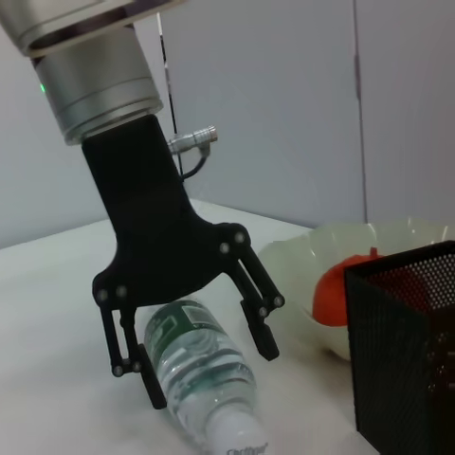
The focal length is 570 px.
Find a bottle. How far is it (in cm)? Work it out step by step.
Position in the image: (208, 371)
Endpoints: (166, 398), (249, 367)
Size in the image = √((249 − 166)² + (398 − 367)²) = 89 px
Actual size ≈ 5.5 cm
Depth = focal length × actual size ÷ size in the image = 570 × 5.5 ÷ 89 = 35.2 cm
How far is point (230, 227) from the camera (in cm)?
32.3
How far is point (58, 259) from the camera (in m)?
0.79
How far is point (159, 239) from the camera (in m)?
0.31
